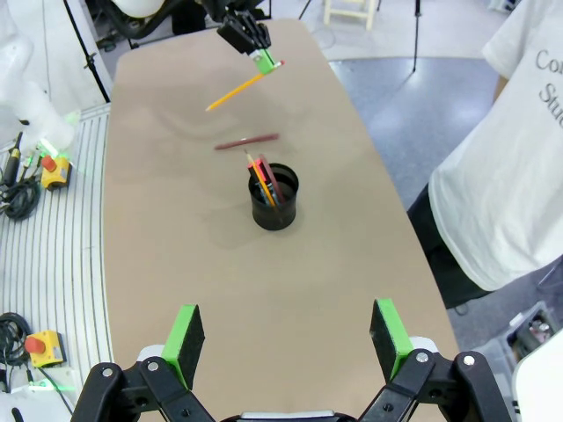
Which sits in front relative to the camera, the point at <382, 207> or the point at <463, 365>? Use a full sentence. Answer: The point at <382, 207> and the point at <463, 365> differ in depth, and the closer of them is the point at <463, 365>.
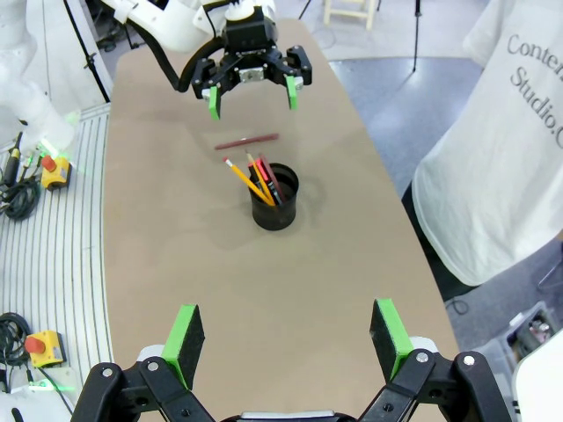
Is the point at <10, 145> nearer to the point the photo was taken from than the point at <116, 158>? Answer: no
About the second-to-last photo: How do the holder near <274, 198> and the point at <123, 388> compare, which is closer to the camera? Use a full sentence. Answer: Between the point at <123, 388> and the holder near <274, 198>, the nearer to the camera turns out to be the point at <123, 388>.
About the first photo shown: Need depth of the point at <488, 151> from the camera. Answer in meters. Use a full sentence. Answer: In camera coordinates, the point at <488, 151> has a depth of 0.497 metres.
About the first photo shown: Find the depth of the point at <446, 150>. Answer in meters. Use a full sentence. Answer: Seen from the camera, the point at <446, 150> lies at a depth of 1.890 metres.
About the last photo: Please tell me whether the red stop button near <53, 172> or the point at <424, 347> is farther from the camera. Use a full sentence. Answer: When the red stop button near <53, 172> and the point at <424, 347> are compared by camera distance, the farther is the red stop button near <53, 172>.
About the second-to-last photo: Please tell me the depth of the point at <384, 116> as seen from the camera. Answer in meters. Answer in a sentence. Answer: The distance between the camera and the point at <384, 116> comes out to 2.000 metres.
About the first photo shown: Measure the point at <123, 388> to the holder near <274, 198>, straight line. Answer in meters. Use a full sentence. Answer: The holder near <274, 198> lies at a distance from the point at <123, 388> of about 0.467 metres.
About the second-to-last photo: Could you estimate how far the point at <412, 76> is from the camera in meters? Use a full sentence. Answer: Looking through the camera, the point at <412, 76> is about 2.209 metres away.
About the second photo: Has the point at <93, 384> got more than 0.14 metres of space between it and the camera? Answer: no
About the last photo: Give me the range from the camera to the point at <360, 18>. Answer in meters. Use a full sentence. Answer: From where the picture was taken, the point at <360, 18> is about 2.584 metres away.
